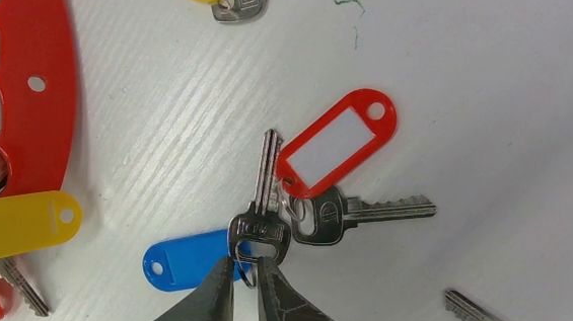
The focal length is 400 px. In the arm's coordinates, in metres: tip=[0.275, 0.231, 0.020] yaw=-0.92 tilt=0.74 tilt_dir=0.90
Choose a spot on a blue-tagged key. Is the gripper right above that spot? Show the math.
Blue-tagged key: pixel (259, 226)
Where the gripper would land: (249, 259)
Error right in the picture ≈ 0.003 m
Error up in the picture ≈ 0.013 m
Picture right, in the arm's axes = (cos(yaw), sin(yaw)) = (cos(-0.92), sin(-0.92)) = (0.606, -0.796)
Picture up, in the arm's axes = (-sin(yaw), cos(yaw)) = (0.796, 0.606)
Move = error right · picture right + error up · picture up = 0.003 · (0.606, -0.796) + 0.013 · (0.796, 0.606) = (0.012, 0.005) m
New position = tip + move = (0.275, 0.231) + (0.012, 0.005) = (0.287, 0.236) m
Distance to move = √(0.012² + 0.005²) = 0.013 m
Lined up (within 0.02 m)? 0.013 < 0.02, so yes
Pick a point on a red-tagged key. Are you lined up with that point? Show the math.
Red-tagged key: pixel (337, 149)
Where the gripper would land: (249, 259)
Error right in the picture ≈ 0.033 m
Error up in the picture ≈ 0.043 m
Picture right, in the arm's axes = (cos(yaw), sin(yaw)) = (cos(-0.92), sin(-0.92)) = (0.606, -0.796)
Picture up, in the arm's axes = (-sin(yaw), cos(yaw)) = (0.796, 0.606)
Move = error right · picture right + error up · picture up = 0.033 · (0.606, -0.796) + 0.043 · (0.796, 0.606) = (0.054, 0.000) m
New position = tip + move = (0.275, 0.231) + (0.054, 0.000) = (0.329, 0.231) m
Distance to move = √(0.054² + 0.000²) = 0.054 m
Lined up (within 0.02 m)? 0.054 ≥ 0.02, so no
